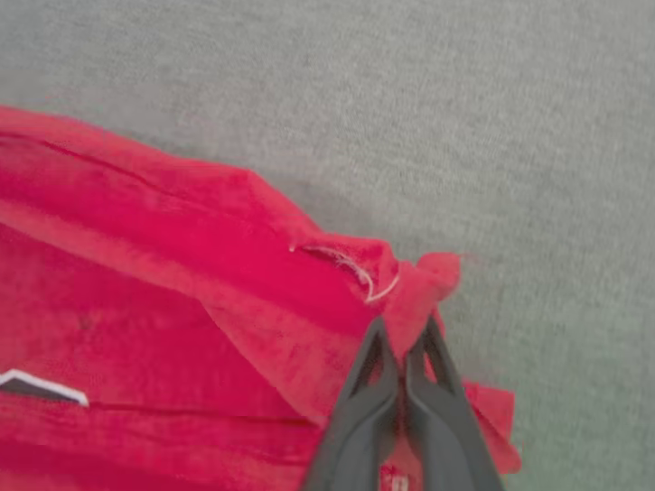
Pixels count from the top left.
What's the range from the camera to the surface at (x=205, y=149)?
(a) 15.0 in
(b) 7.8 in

b

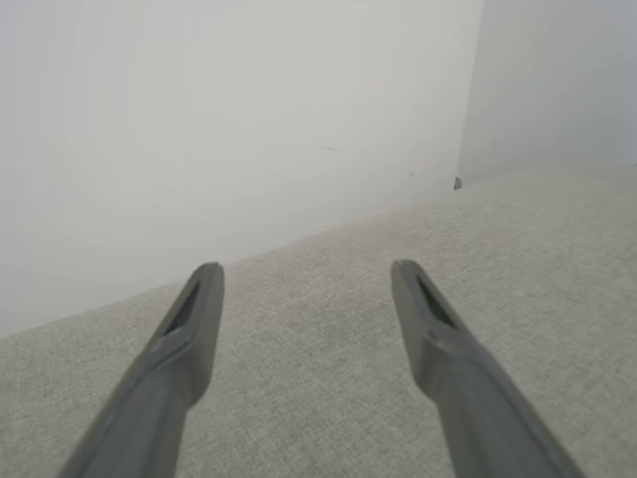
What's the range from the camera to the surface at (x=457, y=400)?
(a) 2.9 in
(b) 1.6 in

a

